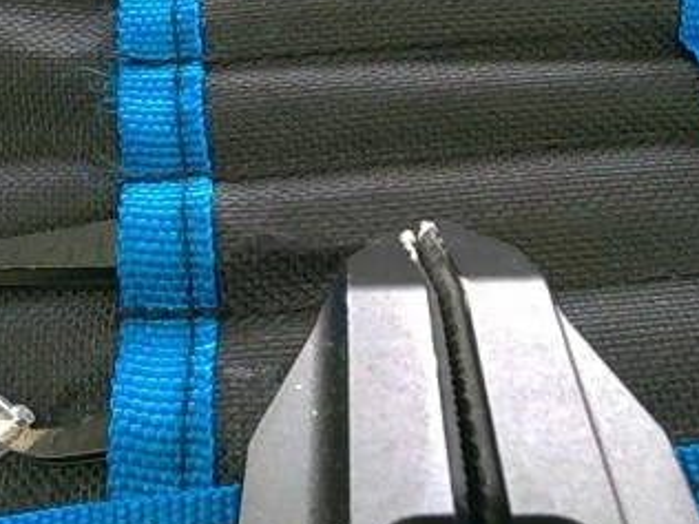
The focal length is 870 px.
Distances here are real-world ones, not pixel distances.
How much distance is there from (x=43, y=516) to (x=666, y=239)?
3.17 inches

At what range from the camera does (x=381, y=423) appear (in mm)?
65

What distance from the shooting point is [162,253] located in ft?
0.347

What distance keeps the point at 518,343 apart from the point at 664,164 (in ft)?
0.179

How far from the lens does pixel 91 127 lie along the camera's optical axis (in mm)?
117

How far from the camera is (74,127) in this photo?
0.385ft

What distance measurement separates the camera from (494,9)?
0.123 m

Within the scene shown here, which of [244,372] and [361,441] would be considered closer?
[361,441]

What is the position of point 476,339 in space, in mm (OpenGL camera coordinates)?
(10, -6, -72)

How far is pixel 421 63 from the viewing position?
12.1 centimetres

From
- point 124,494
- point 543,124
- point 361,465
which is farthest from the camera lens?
point 543,124

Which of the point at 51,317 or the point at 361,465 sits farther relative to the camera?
the point at 51,317

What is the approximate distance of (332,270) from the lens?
0.354 ft

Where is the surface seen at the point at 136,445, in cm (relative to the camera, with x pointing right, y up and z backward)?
(-2.3, -2.0, -9.6)

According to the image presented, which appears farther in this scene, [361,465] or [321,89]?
[321,89]

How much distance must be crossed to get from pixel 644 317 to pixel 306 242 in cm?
4.1

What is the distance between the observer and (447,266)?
8.6cm

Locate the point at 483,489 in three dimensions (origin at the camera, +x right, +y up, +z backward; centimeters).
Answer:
(0.9, -1.6, -6.3)

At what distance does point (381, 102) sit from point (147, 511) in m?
0.059

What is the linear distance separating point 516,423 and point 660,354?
0.043 m

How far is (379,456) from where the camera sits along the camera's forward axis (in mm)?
63

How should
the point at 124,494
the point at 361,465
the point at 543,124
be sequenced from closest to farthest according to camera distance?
1. the point at 361,465
2. the point at 124,494
3. the point at 543,124

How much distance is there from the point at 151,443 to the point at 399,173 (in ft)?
0.151
